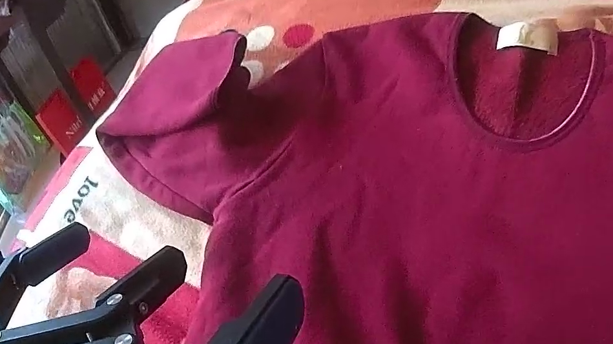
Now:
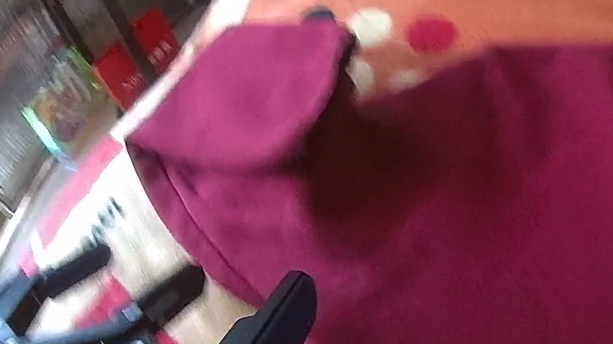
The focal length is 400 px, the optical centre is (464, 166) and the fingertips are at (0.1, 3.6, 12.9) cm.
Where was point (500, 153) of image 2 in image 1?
[334, 95]
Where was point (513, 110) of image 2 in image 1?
[343, 71]
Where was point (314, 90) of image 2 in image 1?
[223, 74]
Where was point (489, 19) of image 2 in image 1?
[334, 19]
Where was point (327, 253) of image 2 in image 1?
[234, 167]
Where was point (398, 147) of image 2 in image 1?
[274, 103]
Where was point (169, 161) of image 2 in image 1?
[131, 141]
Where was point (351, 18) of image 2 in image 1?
[248, 33]
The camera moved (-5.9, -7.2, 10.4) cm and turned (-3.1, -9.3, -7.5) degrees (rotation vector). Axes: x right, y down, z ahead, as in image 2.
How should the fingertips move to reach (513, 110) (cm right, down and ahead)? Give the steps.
Same point in image 1: (343, 71)
Lens distortion: too large to triangulate
Depth by eye ~ 19.6 cm
Right of the camera = (x - centre x) * depth / focal length = (513 - 464) * 19.6 / 400 = 2.4 cm
Down from the camera = (y - centre y) * depth / focal length = (110 - 166) * 19.6 / 400 = -2.7 cm
Offset = (right, down, depth) - fingertips = (2.4, -2.7, 19.6) - (0.1, 3.6, 12.9) = (2.3, -6.3, 6.7) cm
Between the fingers? no
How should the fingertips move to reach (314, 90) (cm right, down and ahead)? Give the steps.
Same point in image 1: (223, 74)
Lens distortion: too large to triangulate
Depth by eye ~ 17.8 cm
Right of the camera ~ -7.1 cm
Down from the camera ~ -3.6 cm
Offset = (right, down, depth) - fingertips = (-7.1, -3.6, 17.8) - (0.1, 3.6, 12.9) = (-7.2, -7.2, 4.9) cm
Between the fingers? no
